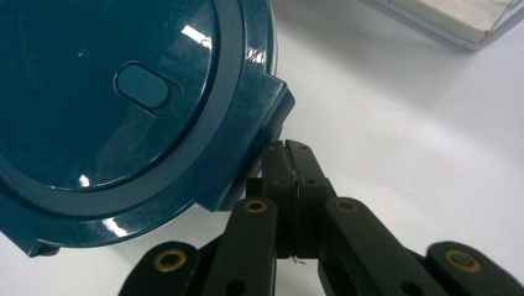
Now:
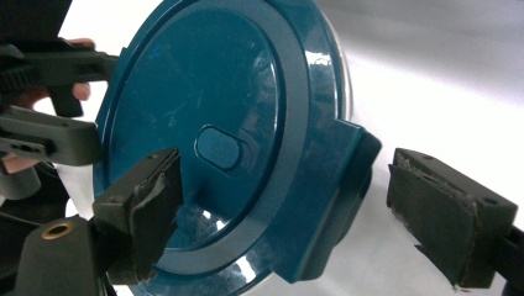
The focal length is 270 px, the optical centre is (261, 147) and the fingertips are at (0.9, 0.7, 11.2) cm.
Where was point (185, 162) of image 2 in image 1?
[99, 95]
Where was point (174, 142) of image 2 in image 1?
[86, 74]
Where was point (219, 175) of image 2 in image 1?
[142, 113]
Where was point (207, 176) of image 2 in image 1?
[126, 115]
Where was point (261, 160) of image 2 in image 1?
[191, 102]
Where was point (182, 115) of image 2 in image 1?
[98, 46]
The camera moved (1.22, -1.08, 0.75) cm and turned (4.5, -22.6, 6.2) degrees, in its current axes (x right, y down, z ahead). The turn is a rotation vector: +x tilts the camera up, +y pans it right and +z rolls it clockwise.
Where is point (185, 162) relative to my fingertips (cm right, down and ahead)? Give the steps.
Match in image 1: (99, 95)
Lens distortion: small
Corrected for the turn = (99, 95) rotated by (-4.5, 22.6, -6.2) degrees = (219, 132)
Shift in x = 219 - 185 = 34 px
Pixels from centre = 219 - 261 = -42 px
Depth = (focal length * move right - pixels from centre * move ahead) / shift = (270 * 1.22 - (-42) * 0.75) / 34 = (329.4 - (-31.5)) / 34 = 360.9 / 34 = 10.6 cm
Right of the camera = (x - centre x) * depth / focal length = (185 - 261) * 10.6 / 270 = -3.0 cm
Down from the camera = (y - centre y) * depth / focal length = (162 - 147) * 10.6 / 270 = 0.6 cm
From the fingertips = (right, down, depth) - fingertips = (-3.0, 0.6, 10.6) - (0.9, 0.7, 11.2) = (-3.9, -0.1, -0.6) cm
Between the fingers? maybe
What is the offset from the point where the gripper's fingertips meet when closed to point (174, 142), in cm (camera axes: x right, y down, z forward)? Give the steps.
Match in image 1: (86, 74)
Lens distortion: small
Corrected for the turn = (86, 74) rotated by (-4.5, 22.6, -6.2) degrees = (209, 116)
Shift in x = 209 - 174 = 35 px
Pixels from centre = 209 - 261 = -52 px
Depth = (focal length * move right - pixels from centre * move ahead) / shift = (270 * 1.22 - (-52) * 0.75) / 35 = (329.4 - (-39)) / 35 = 368.4 / 35 = 10.5 cm
Right of the camera = (x - centre x) * depth / focal length = (174 - 261) * 10.5 / 270 = -3.4 cm
Down from the camera = (y - centre y) * depth / focal length = (142 - 147) * 10.5 / 270 = -0.2 cm
From the fingertips = (right, down, depth) - fingertips = (-3.4, -0.2, 10.5) - (0.9, 0.7, 11.2) = (-4.3, -0.9, -0.7) cm
Between the fingers? maybe
